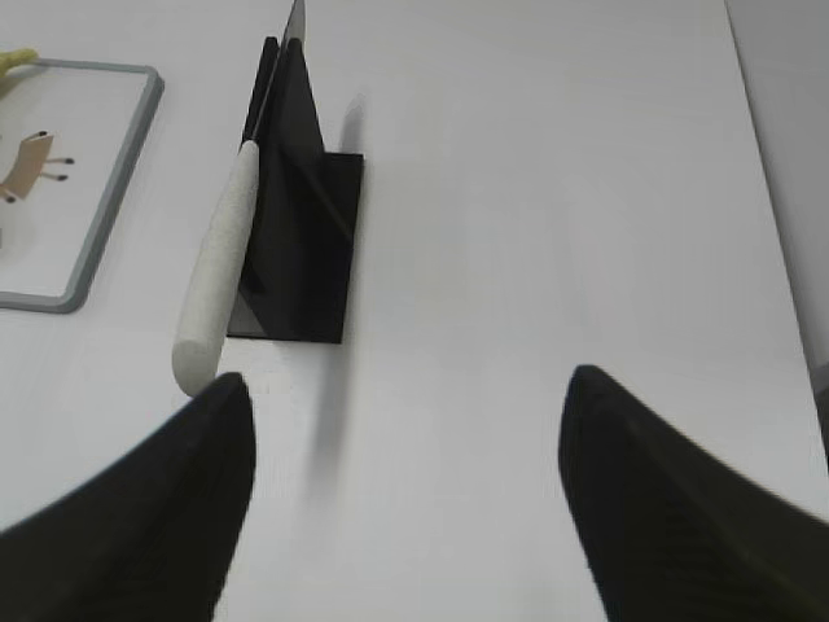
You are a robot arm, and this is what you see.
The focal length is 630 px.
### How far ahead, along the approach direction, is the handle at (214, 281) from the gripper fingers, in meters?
around 0.164 meters

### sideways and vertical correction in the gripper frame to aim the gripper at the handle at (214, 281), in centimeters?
left: 8.5 centimeters / down: 4.3 centimeters

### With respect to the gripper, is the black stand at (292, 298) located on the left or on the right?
left

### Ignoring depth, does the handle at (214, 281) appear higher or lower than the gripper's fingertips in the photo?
higher

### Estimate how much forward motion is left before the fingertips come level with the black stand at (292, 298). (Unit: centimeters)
around 27.4 centimeters

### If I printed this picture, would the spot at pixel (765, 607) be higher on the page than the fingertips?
no

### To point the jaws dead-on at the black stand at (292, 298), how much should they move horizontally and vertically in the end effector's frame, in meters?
left: 0.072 meters / down: 0.104 meters

